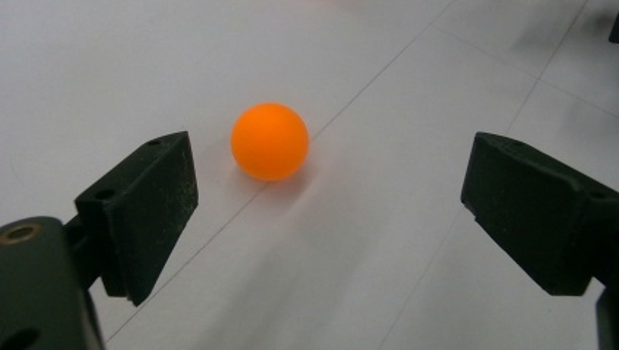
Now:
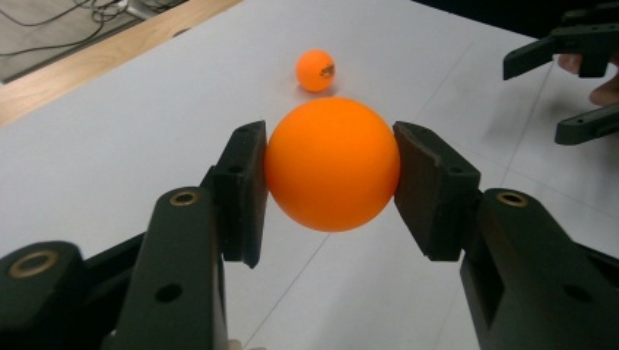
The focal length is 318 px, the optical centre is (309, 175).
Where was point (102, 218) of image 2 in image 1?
[53, 96]
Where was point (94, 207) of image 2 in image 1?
[44, 85]
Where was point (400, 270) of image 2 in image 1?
[401, 174]
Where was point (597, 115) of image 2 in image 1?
out of view
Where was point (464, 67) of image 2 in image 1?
out of view
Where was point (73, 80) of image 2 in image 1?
out of view
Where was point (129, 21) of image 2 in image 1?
out of view
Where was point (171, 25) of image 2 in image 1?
out of view
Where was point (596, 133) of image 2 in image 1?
moved
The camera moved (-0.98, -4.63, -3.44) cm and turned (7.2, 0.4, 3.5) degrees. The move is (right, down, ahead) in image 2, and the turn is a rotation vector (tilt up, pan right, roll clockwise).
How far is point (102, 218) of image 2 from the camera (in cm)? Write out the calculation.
Match in image 1: (53, 96)
Lens distortion: small
Corrected for the turn = (53, 96) rotated by (-7.2, -0.4, -3.5) degrees = (51, 152)
Shift in y = 152 - 218 = -66 px
Pixels from centre = 152 - 175 = -23 px
Depth = (focal length * move down - pixels from centre * move ahead) / shift = (318 * (-4.63) - (-23) * (-3.44)) / (-66) = (-1472.34 - 79.12) / (-66) = -1551.46 / (-66) = 23.5 cm
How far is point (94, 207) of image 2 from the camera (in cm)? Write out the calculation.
Match in image 1: (44, 85)
Lens distortion: small
Corrected for the turn = (44, 85) rotated by (-7.2, -0.4, -3.5) degrees = (43, 142)
Shift in y = 142 - 207 = -65 px
Pixels from centre = 142 - 175 = -33 px
Depth = (focal length * move down - pixels from centre * move ahead) / shift = (318 * (-4.63) - (-33) * (-3.44)) / (-65) = (-1472.34 - 113.52) / (-65) = -1585.86 / (-65) = 24.4 cm
